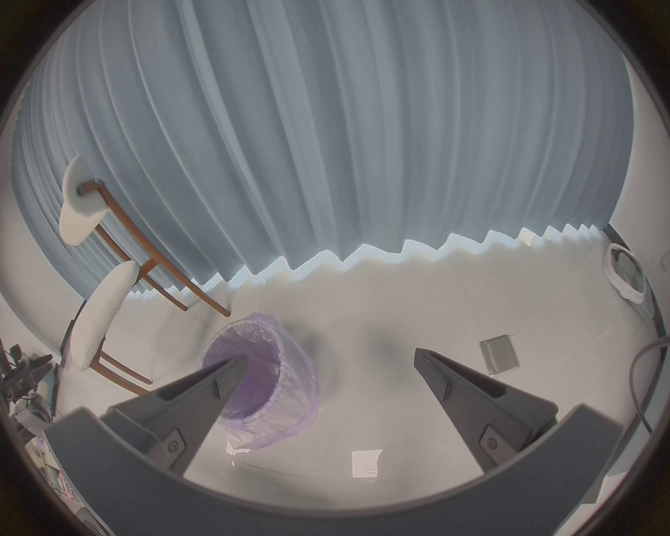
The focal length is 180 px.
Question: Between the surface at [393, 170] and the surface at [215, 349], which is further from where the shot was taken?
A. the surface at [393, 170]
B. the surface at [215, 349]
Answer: A

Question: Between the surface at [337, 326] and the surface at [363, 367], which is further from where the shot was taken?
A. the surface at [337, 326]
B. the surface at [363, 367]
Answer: A

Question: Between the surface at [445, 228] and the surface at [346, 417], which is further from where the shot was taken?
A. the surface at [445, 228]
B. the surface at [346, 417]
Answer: A

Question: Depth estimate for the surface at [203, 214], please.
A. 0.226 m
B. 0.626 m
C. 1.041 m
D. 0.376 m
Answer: B

